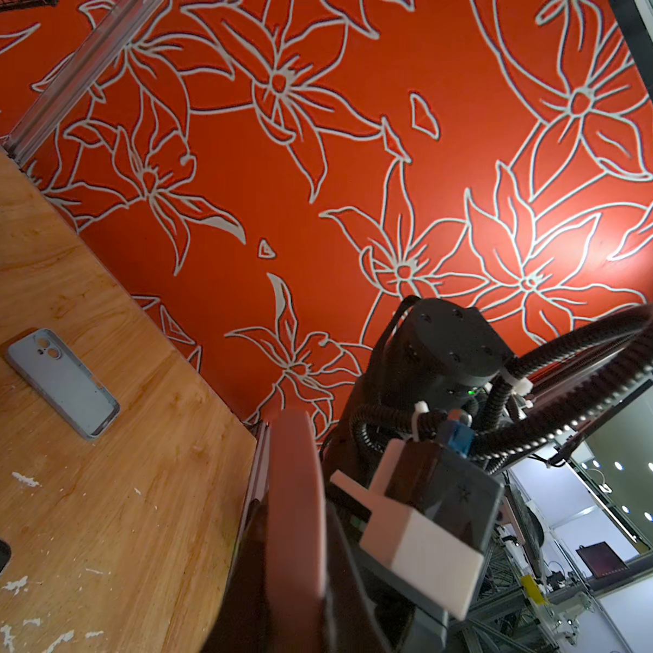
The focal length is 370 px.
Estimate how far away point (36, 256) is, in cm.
57.5
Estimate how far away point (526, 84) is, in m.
0.63
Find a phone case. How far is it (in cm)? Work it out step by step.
Position in the image: (39, 357)
Opposite edges: (45, 399), (82, 363)
Apparent size = sqrt((82 - 45)^2 + (399 - 363)^2) = 52 px
Real size: about 7.2 cm
Depth = focal length * real size / apparent size = 370 * 7.2 / 52 = 51.2 cm
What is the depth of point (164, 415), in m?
0.61
